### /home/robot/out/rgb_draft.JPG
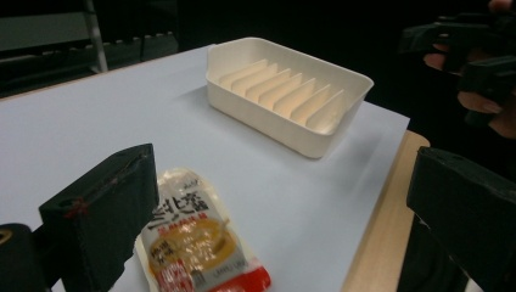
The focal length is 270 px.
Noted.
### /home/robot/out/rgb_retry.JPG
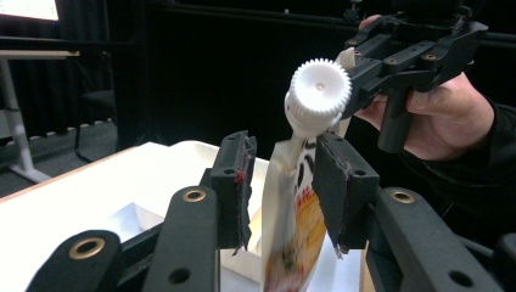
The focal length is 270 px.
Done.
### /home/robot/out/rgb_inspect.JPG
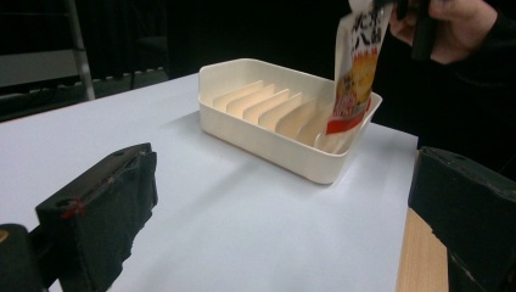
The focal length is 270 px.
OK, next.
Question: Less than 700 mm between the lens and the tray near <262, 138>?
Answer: yes

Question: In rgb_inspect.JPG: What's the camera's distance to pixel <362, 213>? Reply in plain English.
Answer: The distance from the camera to pixel <362, 213> is 292 mm.

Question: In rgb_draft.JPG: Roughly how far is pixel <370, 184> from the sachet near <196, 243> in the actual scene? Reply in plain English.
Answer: The 3D distance between pixel <370, 184> and the sachet near <196, 243> comes to 238 mm.

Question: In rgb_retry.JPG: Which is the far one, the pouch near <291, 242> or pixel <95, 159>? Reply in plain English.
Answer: Between the pouch near <291, 242> and pixel <95, 159>, the more distant from the lens is pixel <95, 159>.

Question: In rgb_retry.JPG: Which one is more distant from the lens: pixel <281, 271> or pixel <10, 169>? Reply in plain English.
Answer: Of pixel <281, 271> and pixel <10, 169>, the one sitting further away is pixel <10, 169>.

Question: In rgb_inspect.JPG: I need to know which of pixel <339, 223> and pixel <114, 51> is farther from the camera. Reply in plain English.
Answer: Given pixel <339, 223> and pixel <114, 51>, the farther one from the lens is pixel <114, 51>.

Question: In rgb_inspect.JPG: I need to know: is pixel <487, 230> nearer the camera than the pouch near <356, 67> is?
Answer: yes

